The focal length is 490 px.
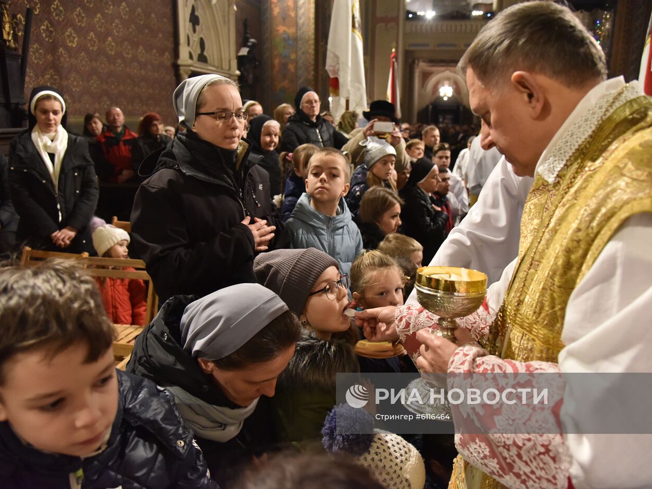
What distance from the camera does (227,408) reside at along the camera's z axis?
4.60 ft

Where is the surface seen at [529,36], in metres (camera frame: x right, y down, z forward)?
(0.40, -0.41, 0.96)

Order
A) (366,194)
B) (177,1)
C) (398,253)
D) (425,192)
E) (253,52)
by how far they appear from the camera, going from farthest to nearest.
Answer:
(253,52) → (177,1) → (425,192) → (366,194) → (398,253)

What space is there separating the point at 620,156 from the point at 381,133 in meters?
3.79

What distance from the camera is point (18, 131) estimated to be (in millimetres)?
5109

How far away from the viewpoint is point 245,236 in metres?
2.08

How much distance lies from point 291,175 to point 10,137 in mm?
3224

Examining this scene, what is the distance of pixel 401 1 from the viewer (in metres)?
19.5

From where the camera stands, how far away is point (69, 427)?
3.15 ft

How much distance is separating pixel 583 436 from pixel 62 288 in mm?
980

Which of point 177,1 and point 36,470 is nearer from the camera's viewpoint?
point 36,470

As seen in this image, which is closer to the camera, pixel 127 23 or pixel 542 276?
pixel 542 276

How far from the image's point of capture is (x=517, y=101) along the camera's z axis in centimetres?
100

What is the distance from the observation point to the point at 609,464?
760mm

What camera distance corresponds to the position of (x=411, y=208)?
401 centimetres

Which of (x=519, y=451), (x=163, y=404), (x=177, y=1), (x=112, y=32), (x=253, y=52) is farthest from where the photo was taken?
(x=253, y=52)

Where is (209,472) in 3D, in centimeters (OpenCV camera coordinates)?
(-33, 65, 141)

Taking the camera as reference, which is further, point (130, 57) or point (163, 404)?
point (130, 57)

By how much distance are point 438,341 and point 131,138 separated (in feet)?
19.6

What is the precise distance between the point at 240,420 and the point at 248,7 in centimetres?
1219

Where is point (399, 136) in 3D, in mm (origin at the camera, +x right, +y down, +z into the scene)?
(696, -1023, 4623)

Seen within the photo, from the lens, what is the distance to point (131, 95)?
8.04 metres

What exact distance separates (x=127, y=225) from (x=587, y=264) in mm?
3660
